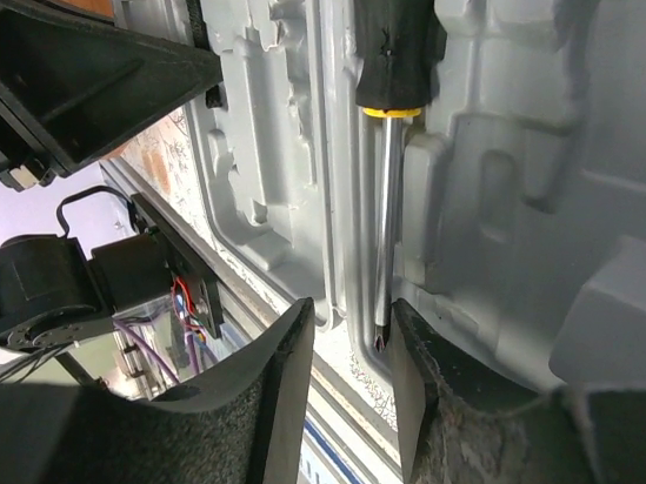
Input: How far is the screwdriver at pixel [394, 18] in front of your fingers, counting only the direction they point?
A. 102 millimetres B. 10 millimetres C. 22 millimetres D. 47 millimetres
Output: C. 22 millimetres
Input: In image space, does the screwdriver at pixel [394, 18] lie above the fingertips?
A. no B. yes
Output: B. yes
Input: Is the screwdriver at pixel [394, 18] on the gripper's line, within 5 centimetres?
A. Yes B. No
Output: B. No
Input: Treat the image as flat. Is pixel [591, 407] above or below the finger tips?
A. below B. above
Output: A. below
